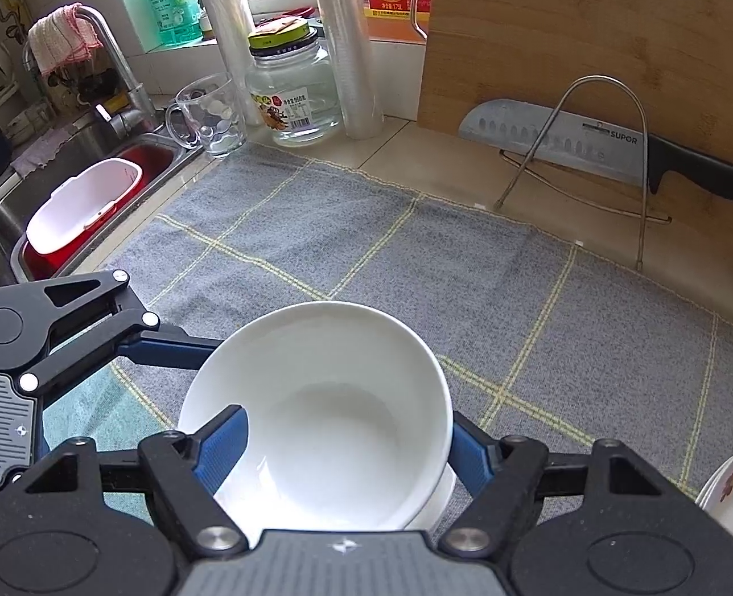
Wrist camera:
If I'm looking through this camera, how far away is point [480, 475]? 9.6 centimetres
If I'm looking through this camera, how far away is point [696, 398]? 24.0 centimetres
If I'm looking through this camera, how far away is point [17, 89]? 93.7 centimetres
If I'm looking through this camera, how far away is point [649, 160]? 26.8 centimetres
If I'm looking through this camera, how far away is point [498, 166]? 42.9 centimetres
